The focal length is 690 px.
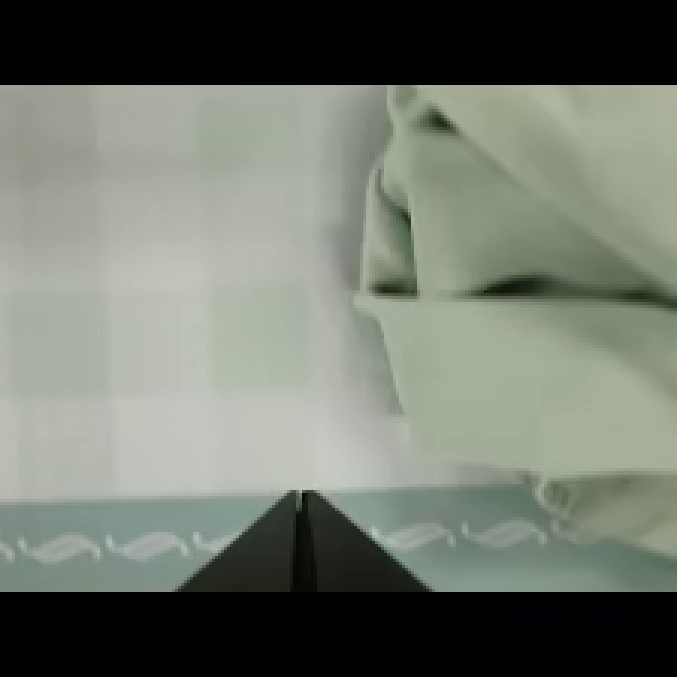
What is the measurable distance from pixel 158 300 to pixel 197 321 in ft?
0.06

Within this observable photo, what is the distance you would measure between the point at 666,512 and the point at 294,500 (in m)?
0.17

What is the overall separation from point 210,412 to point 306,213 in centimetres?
9.0

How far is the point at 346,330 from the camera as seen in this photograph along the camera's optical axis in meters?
0.28

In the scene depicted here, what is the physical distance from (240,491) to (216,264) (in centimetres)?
9.3

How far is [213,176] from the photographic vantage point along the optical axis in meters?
0.28

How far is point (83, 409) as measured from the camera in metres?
0.28

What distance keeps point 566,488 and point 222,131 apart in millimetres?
197

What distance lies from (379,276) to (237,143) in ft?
0.26

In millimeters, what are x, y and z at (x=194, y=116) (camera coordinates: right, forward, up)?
(-40, 278, 104)

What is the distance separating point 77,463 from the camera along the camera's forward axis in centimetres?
28.3

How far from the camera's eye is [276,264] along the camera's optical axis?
27.9 cm

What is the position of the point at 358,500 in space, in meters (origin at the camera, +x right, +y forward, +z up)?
(0.026, 0.283, -0.051)

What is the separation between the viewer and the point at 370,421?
28.2 cm

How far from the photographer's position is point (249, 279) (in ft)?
0.92

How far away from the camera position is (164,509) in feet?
0.93

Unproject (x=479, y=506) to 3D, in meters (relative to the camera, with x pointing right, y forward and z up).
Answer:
(0.075, 0.281, -0.053)

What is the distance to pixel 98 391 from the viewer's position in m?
0.28
